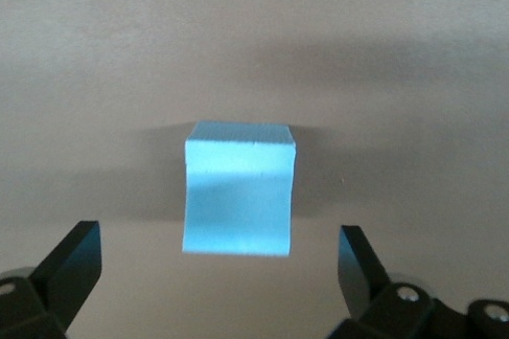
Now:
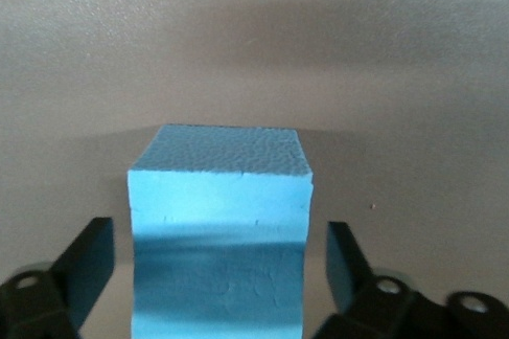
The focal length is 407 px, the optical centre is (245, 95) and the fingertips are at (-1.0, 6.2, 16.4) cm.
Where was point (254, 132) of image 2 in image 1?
[259, 126]
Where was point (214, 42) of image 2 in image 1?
[234, 66]
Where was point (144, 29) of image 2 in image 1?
[187, 57]
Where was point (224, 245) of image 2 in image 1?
[241, 186]
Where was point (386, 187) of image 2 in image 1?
[352, 168]
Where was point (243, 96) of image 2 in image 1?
[252, 102]
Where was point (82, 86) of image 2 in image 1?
[142, 94]
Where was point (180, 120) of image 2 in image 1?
[209, 118]
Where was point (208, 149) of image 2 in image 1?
[231, 132]
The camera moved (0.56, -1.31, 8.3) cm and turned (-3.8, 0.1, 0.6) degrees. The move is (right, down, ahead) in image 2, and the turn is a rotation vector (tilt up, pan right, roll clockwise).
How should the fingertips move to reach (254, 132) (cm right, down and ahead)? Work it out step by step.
Match in image 1: (259, 126)
Lens distortion: small
Corrected for the turn = (259, 126) rotated by (3.8, -0.1, -0.6) degrees = (258, 99)
Disparity in y = 99 - 132 = -33 px
Pixels from centre = 99 - 95 = 4 px
Depth = (focal length * move down - pixels from centre * move ahead) / disparity = (407 * (-1.31) - 4 * 8.3) / (-33) = (-533.17 - 33.2) / (-33) = -566.37 / (-33) = 17.2 cm
Right of the camera = (x - centre x) * depth / focal length = (254 - 245) * 17.2 / 407 = 0.4 cm
Down from the camera = (y - centre y) * depth / focal length = (132 - 95) * 17.2 / 407 = 1.6 cm
Offset = (right, down, depth) - fingertips = (0.4, 1.6, 17.2) - (-1.0, 6.2, 16.4) = (1.4, -4.6, 0.8) cm
Between the fingers? no
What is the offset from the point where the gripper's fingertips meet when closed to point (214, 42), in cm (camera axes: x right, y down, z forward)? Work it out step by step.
Match in image 1: (234, 66)
Lens distortion: small
Corrected for the turn = (234, 66) rotated by (3.8, -0.1, -0.6) degrees = (233, 39)
Disparity in x = 233 - 214 = 19 px
Pixels from centre = 233 - 245 = -12 px
Depth = (focal length * move right - pixels from centre * move ahead) / disparity = (407 * 0.56 - (-12) * 8.3) / 19 = (227.92 - (-99.6)) / 19 = 327.52 / 19 = 17.2 cm
Right of the camera = (x - centre x) * depth / focal length = (214 - 245) * 17.2 / 407 = -1.3 cm
Down from the camera = (y - centre y) * depth / focal length = (42 - 95) * 17.2 / 407 = -2.2 cm
Offset = (right, down, depth) - fingertips = (-1.3, -2.2, 17.2) - (-1.0, 6.2, 16.4) = (-0.3, -8.4, 0.8) cm
Between the fingers? no
